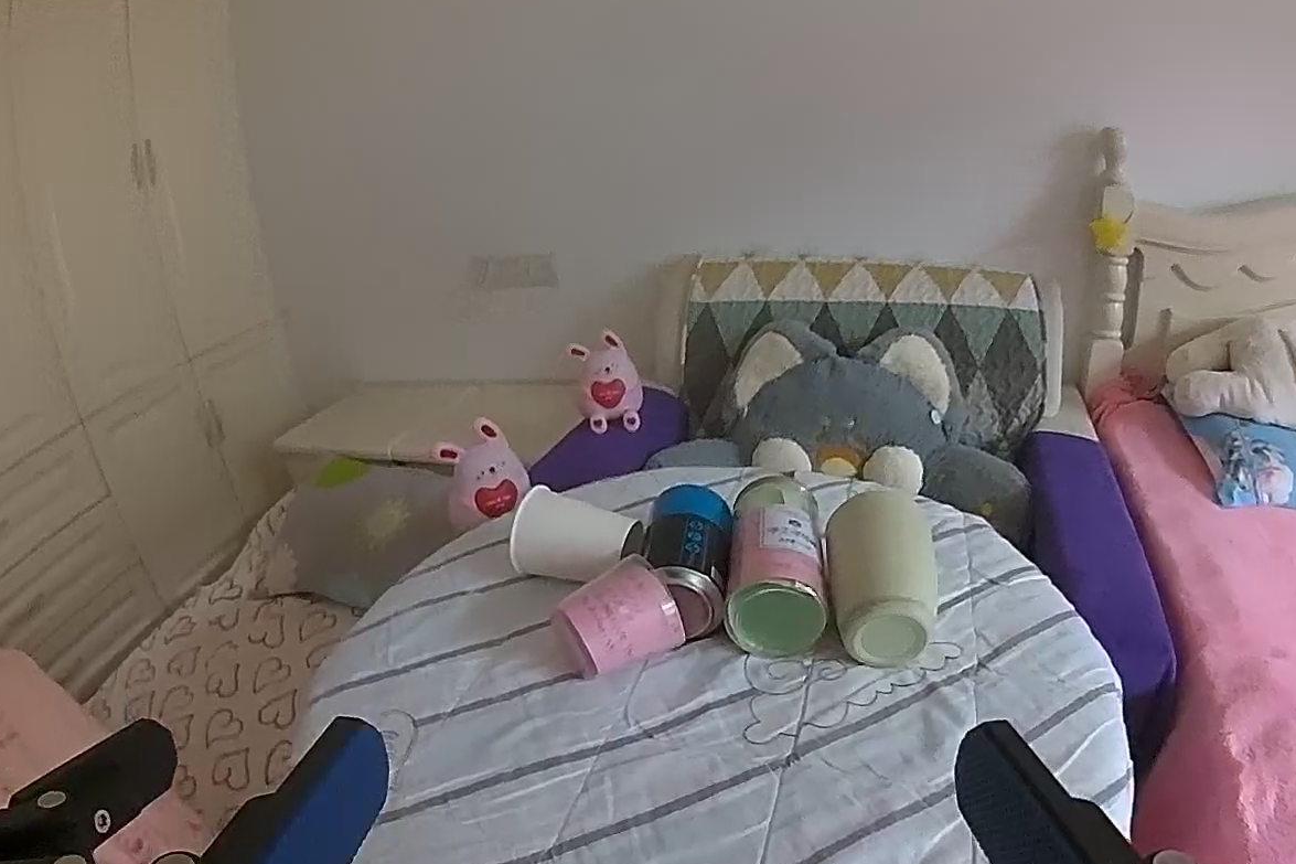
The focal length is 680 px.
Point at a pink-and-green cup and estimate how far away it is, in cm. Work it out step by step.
Position in the image: (773, 572)
Edges: (731, 563), (823, 572)
Size in the image = sqrt((823 - 731)**2 + (572 - 563)**2) = 92 px
Real size ~ 6.0 cm
Depth = focal length * real size / size in the image = 680 * 6.0 / 92 = 44.3 cm
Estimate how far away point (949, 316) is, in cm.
107.3
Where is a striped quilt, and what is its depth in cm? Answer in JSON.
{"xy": [682, 825], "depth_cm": 33.9}
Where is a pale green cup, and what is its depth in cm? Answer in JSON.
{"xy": [886, 578], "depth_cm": 40.9}
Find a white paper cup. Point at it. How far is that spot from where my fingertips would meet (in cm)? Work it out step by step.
Where the fingertips would meet: pixel (675, 721), depth ~ 12.9 cm
White paper cup: pixel (570, 534), depth ~ 50.6 cm
Forward = object depth - fingertip depth = 50.6 - 12.9 = 37.7 cm
Right of the fingertips ~ -7.5 cm
Down from the fingertips ~ -3.5 cm
Total distance = sqrt(forward**2 + right**2 + down**2) = sqrt(37.7**2 + (-7.5)**2 + (-3.5)**2) = 38.6 cm
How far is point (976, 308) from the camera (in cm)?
105.9
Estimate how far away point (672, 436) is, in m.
1.183
